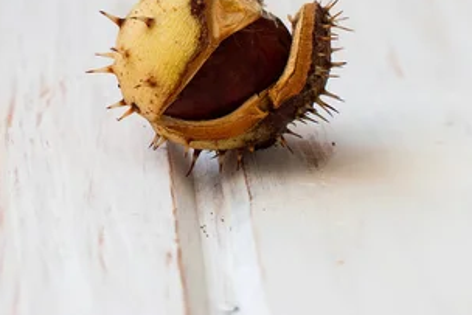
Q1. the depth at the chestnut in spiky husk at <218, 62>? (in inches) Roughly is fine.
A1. 15

